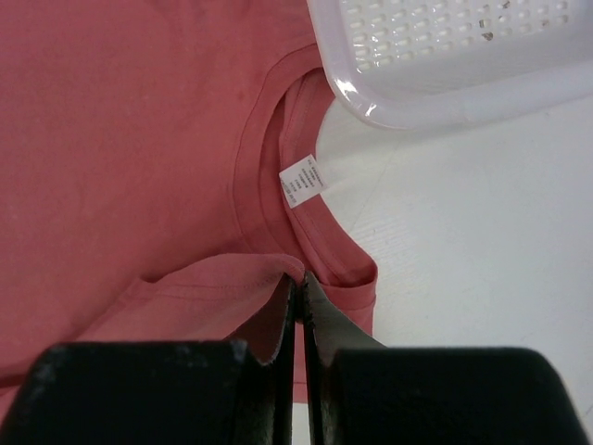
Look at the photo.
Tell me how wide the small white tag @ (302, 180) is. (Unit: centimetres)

About 3.0 centimetres across.

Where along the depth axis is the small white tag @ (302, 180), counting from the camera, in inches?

Approximately 9.9 inches.

